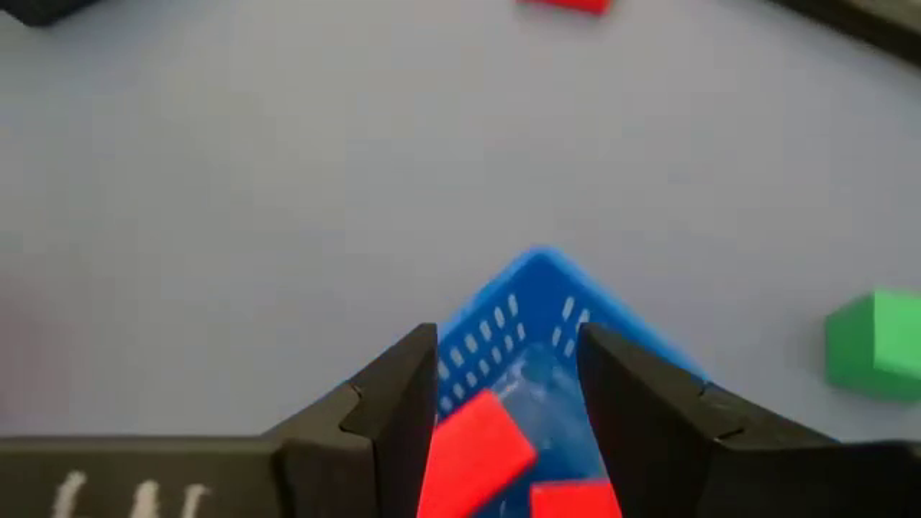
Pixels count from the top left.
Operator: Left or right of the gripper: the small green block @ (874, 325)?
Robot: I'd say right.
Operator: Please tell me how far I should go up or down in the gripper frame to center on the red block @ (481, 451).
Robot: It's 5.5 centimetres down.
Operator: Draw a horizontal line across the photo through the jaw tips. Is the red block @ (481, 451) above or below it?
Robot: The red block @ (481, 451) appears below the jaw tips in the photo.
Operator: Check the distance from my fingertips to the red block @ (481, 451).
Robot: About 6.0 centimetres.
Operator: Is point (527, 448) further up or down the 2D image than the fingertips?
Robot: Point (527, 448) is further down in the 2D image.
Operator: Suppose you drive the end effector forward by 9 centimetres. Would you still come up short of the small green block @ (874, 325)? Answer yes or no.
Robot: no
